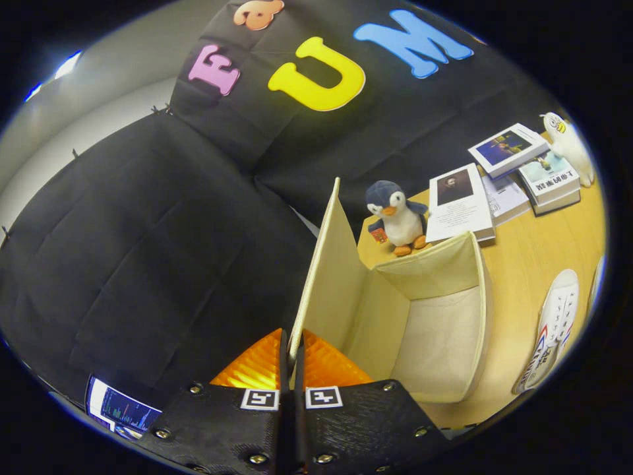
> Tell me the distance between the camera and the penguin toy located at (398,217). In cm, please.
52.7 cm
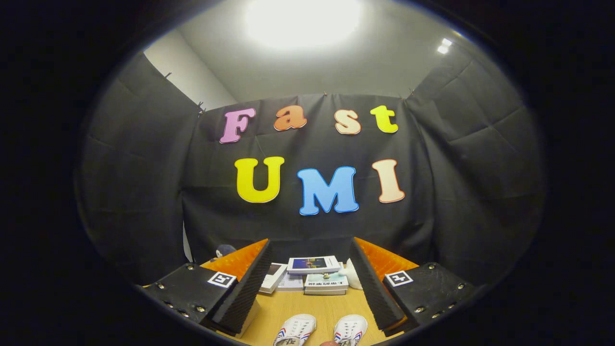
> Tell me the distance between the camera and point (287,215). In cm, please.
92.9 cm
